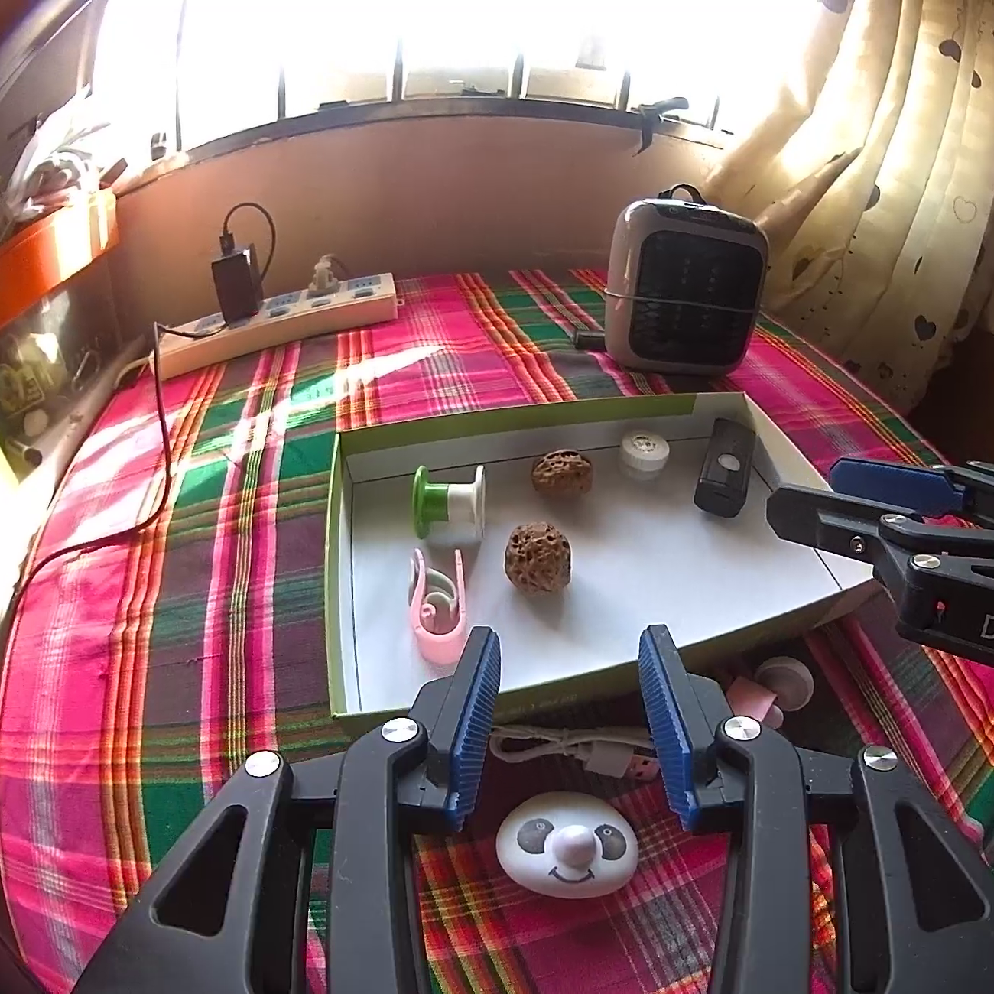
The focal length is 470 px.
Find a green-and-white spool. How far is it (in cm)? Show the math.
Location: (449, 500)
Opposite edges: (412, 503), (484, 503)
Size in pixels = 484 - 412 = 72 px
Real size ≈ 3.1 cm
Distance = focal length * real size / size in pixels = 470 * 3.1 / 72 = 20.2 cm
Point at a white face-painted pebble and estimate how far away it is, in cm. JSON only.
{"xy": [566, 842], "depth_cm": 11.5}
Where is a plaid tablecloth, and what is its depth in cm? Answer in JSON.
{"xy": [185, 612], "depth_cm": 17.0}
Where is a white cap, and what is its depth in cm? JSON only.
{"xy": [644, 453], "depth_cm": 24.7}
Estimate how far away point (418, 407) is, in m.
0.29
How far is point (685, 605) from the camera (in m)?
0.21
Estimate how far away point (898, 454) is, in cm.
32.8
